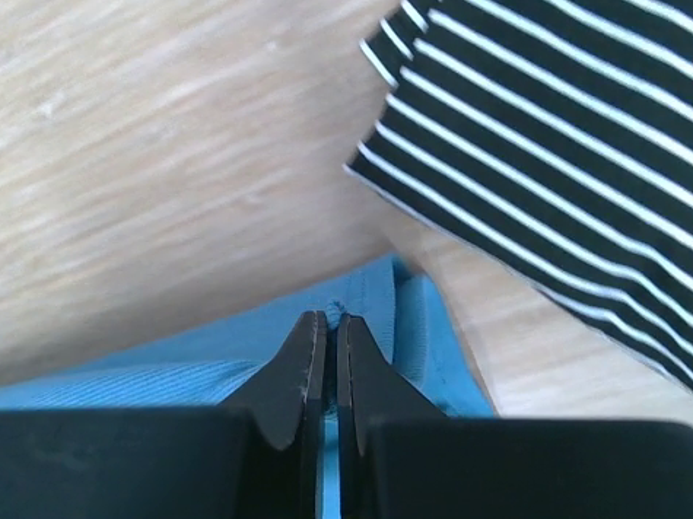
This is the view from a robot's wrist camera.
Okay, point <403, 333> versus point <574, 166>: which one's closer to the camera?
point <574, 166>
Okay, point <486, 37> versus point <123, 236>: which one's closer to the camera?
point <486, 37>
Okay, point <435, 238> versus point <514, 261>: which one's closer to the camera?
point <514, 261>
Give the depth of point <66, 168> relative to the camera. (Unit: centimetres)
24.0 cm
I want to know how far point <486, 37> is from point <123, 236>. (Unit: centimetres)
16.4 cm
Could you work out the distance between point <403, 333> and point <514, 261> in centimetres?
4.6 cm
